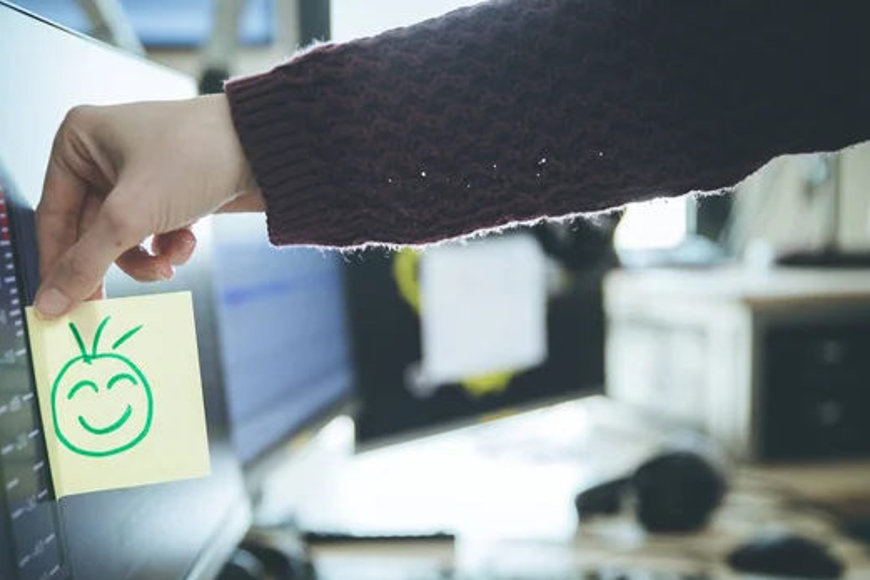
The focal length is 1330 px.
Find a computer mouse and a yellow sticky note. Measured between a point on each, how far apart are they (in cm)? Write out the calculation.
Computer mouse: pixel (787, 557), depth ≈ 109.8 cm
Yellow sticky note: pixel (121, 393), depth ≈ 64.6 cm
Gap across the image ≈ 49.1 cm
Depth gap = 109.8 - 64.6 = 45.2 cm
Total distance = √(gap across the image² + depth gap²) = √(49.1² + 45.2²) = 66.7 cm
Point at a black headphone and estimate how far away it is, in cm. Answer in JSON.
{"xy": [665, 488], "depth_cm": 122.2}
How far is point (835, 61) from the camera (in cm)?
75.5
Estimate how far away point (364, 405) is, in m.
1.27
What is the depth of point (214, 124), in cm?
67.9
